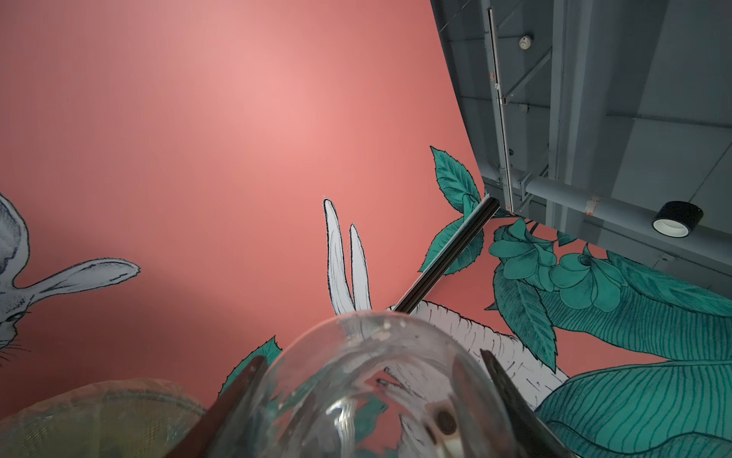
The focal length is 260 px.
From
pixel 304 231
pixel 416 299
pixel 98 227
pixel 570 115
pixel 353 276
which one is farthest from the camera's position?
pixel 570 115

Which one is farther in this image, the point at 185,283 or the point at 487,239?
the point at 487,239

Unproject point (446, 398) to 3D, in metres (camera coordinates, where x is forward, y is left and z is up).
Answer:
(0.084, -0.029, -0.054)

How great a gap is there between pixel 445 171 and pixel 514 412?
0.679m

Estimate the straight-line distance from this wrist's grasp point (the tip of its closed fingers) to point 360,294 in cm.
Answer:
60.9

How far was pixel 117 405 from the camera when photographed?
0.221 meters

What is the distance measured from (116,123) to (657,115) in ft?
11.568

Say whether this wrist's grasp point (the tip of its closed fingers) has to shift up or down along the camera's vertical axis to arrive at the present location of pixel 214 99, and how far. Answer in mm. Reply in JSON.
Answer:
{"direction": "up", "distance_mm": 207}

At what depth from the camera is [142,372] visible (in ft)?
1.423

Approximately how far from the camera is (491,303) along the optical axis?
69.2 centimetres

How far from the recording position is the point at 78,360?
373 millimetres

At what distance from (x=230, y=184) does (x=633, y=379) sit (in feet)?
2.658

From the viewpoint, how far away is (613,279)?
1.935 ft

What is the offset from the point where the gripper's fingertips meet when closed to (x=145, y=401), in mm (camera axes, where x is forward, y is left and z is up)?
(143, 200, -106)

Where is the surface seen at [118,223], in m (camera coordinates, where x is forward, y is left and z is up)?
(0.342, 0.321, -0.002)

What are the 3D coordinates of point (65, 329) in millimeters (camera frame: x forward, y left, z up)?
(351, 403, -138)

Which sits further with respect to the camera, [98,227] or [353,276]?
[353,276]

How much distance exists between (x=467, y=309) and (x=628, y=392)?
319 millimetres

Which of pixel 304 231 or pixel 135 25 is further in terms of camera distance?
pixel 304 231

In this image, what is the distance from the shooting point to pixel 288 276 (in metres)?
0.537

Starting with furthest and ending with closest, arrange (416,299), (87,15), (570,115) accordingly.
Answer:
(570,115), (416,299), (87,15)

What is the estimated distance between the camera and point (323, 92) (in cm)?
43.7

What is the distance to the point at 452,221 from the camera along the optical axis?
31.18 inches

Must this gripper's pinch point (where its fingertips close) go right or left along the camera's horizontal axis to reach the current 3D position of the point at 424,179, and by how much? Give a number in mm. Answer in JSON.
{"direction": "right", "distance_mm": 168}

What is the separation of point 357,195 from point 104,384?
17.55 inches

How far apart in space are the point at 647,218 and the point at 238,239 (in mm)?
2911

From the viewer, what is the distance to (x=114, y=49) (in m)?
0.281
